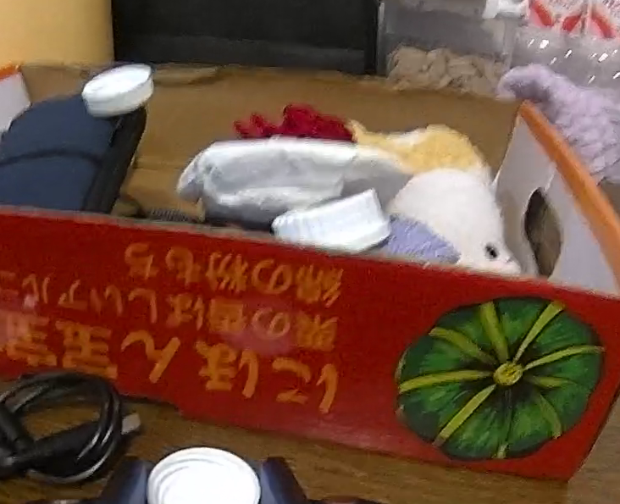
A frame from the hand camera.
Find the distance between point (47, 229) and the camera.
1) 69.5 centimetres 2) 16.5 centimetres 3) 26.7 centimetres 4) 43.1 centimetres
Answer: 2)
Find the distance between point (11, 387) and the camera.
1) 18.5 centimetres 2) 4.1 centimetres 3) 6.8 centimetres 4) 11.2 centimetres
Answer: 1)
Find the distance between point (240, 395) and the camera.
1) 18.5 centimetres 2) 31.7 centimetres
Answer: 1)
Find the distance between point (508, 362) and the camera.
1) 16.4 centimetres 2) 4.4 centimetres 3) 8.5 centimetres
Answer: 1)
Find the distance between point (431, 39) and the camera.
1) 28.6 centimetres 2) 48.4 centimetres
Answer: 2)
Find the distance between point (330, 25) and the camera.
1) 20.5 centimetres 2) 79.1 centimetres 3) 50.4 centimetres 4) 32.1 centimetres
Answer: 3)
